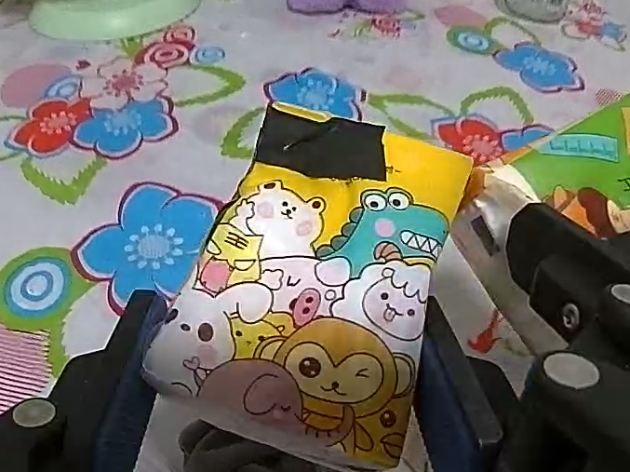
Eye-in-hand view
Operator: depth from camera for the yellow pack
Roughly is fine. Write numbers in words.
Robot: One hundred four millimetres.
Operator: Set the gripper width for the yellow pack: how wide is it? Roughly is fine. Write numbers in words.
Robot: Forty-five millimetres.
